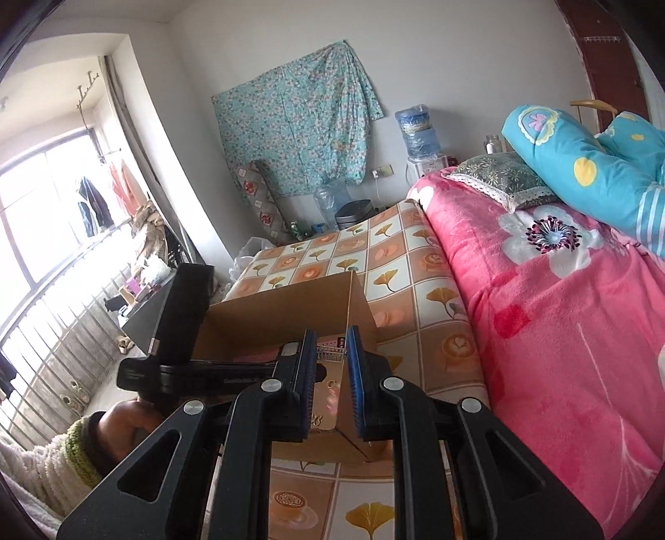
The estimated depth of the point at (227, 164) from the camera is 79 in.
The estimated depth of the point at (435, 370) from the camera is 11 in.
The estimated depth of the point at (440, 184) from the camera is 25 in.
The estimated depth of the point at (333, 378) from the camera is 13 in.
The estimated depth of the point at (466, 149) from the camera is 66 in.
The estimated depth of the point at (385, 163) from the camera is 74 in.
